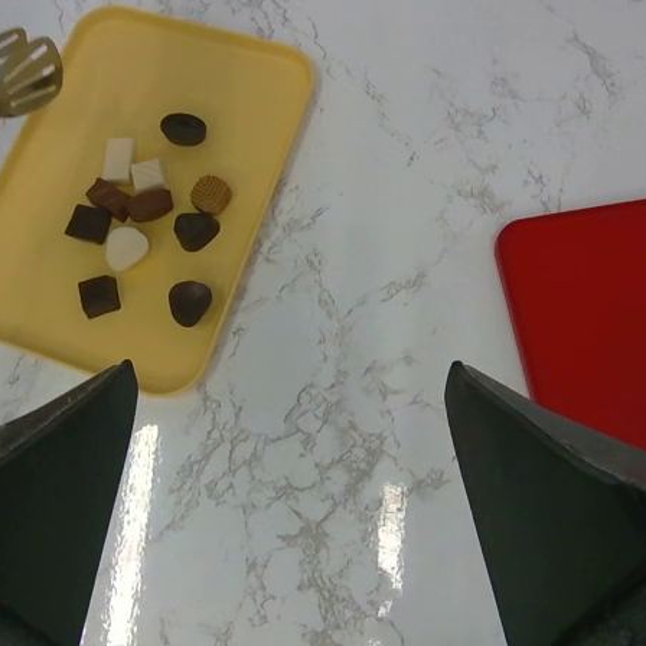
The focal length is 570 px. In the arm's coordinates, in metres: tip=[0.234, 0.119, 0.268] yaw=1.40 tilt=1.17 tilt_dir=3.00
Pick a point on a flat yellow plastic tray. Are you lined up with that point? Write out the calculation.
Flat yellow plastic tray: at (254, 98)
Spot straight below the gripper: (321, 439)
Error right in the image: about -0.049 m
Error up in the image: about 0.277 m
Image right, in the arm's axes = (cos(yaw), sin(yaw)) = (cos(1.40), sin(1.40)) = (0.170, 0.985)
Image up, in the arm's axes = (-sin(yaw), cos(yaw)) = (-0.985, 0.170)
Move = error right * image right + error up * image up = -0.049 * (0.170, 0.985) + 0.277 * (-0.985, 0.170) = (-0.281, -0.001) m
Goal = tip + move = (0.234, 0.119) + (-0.281, -0.001) = (-0.047, 0.118) m
Length of the move = sqrt((-0.281)^2 + (-0.001)^2) = 0.281 m
Lined up (within 0.02 m)? 0.281 >= 0.02, so no
